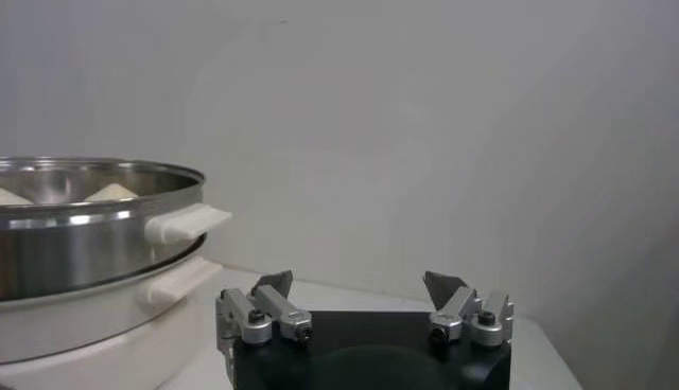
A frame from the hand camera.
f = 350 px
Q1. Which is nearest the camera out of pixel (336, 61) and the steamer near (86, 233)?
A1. the steamer near (86, 233)

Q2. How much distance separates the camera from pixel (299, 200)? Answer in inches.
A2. 25in

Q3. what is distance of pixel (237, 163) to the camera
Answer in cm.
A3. 66cm

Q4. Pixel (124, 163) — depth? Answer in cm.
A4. 50cm

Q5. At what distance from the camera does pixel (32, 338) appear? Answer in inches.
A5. 11in

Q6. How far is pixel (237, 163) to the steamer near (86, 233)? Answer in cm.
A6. 39cm

